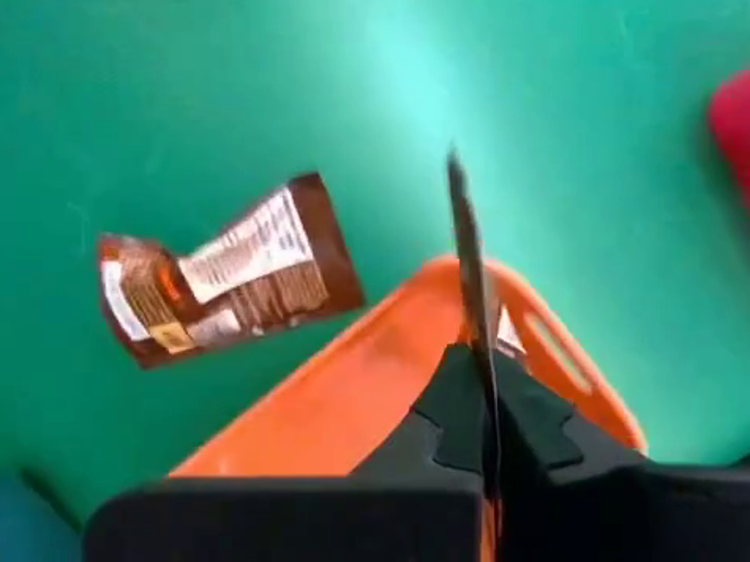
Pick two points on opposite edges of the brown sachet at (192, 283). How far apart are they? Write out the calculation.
True span ≈ 12.1 cm
Edges: (103, 311), (341, 238)
Apparent span = √((341 − 103)² + (311 − 238)²) = 249 px
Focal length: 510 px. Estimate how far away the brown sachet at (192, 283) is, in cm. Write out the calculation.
Depth = focal length × true span ÷ apparent span = 510 × 12.1 ÷ 249 = 24.8 cm
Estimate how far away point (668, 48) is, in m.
0.297
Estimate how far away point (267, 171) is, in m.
0.278
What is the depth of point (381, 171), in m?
0.285
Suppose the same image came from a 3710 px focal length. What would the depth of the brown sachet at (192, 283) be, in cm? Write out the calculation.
Depth = focal length × true span ÷ apparent span = 3710 × 12.1 ÷ 249 = 180.3 cm
